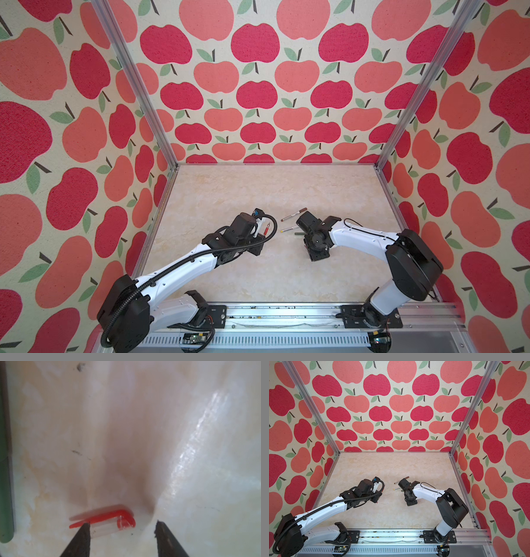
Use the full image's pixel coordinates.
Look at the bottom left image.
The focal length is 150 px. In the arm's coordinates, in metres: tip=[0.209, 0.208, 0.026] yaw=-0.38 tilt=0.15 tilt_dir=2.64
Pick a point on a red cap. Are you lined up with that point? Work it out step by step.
Red cap: pixel (103, 523)
Where the gripper would land: (124, 512)
Gap right in the picture ≈ -0.016 m
Gap up in the picture ≈ -0.015 m
Picture right, in the arm's axes = (cos(yaw), sin(yaw)) = (cos(-0.38), sin(-0.38)) = (0.929, -0.371)
Picture up, in the arm's axes = (-sin(yaw), cos(yaw)) = (0.371, 0.929)
Move = gap right * picture right + gap up * picture up = -0.016 * (0.929, -0.371) + (-0.015) * (0.371, 0.929) = (-0.020, -0.008) m
Goal = tip + move = (0.209, 0.208) + (-0.020, -0.008) = (0.189, 0.200) m
Distance to move = sqrt((-0.020)^2 + (-0.008)^2) = 0.022 m
Lined up (within 0.02 m)? 0.022 >= 0.02, so no
